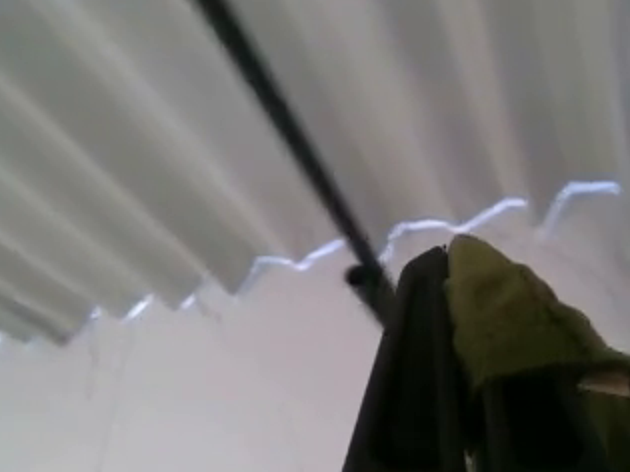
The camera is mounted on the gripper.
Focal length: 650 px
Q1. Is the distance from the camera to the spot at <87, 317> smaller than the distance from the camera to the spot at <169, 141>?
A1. No

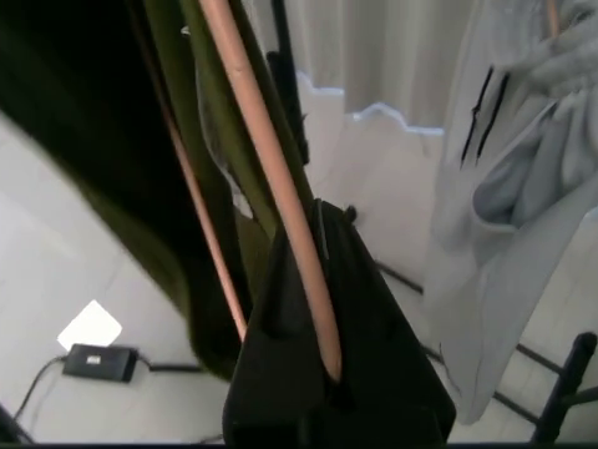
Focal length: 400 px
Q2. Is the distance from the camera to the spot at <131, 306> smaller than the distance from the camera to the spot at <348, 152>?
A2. Yes

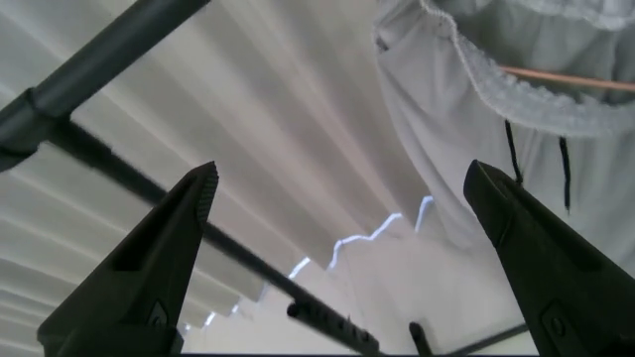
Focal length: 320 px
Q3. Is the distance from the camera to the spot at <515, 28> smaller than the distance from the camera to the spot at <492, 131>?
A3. Yes

